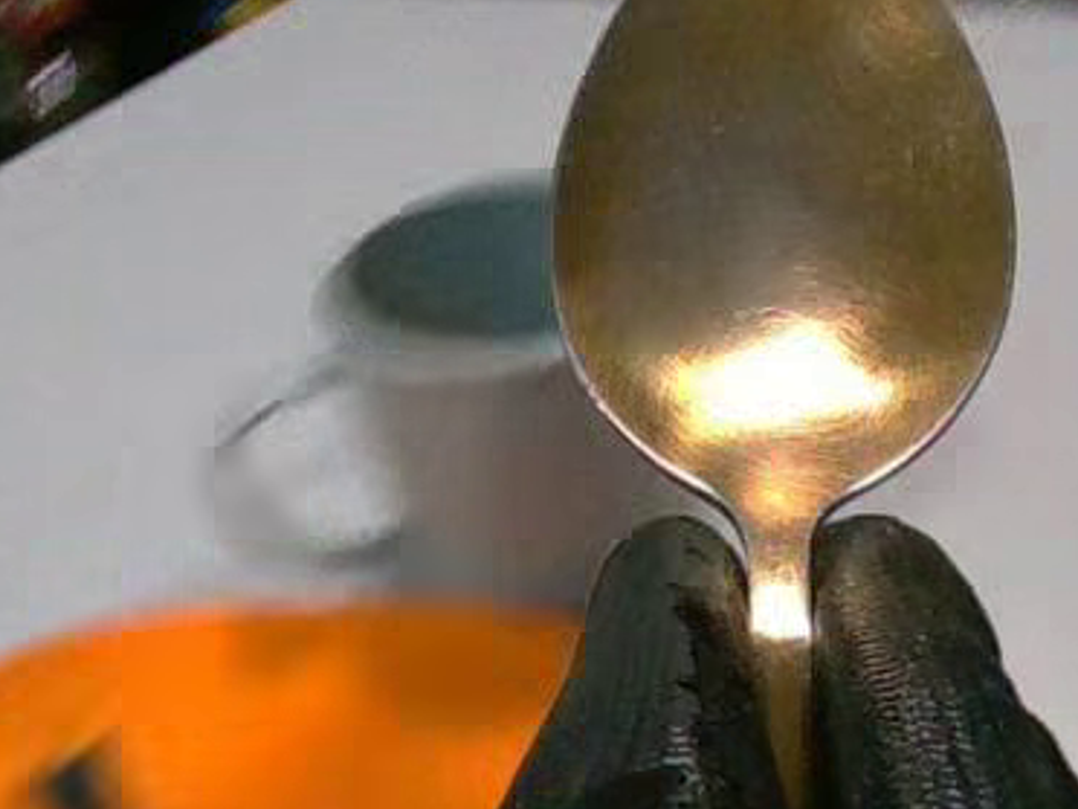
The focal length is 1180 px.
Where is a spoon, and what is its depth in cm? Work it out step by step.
Position in the image: (783, 204)
Edge pixels: (555, 204), (964, 404)
Size in the image = √((964 − 555)² + (404 − 204)²) = 455 px
Actual size ≈ 4.5 cm
Distance from the camera = focal length × actual size ÷ size in the image = 1180 × 4.5 ÷ 455 = 11.7 cm
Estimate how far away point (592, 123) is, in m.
0.119
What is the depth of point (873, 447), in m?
0.111
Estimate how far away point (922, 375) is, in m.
0.112
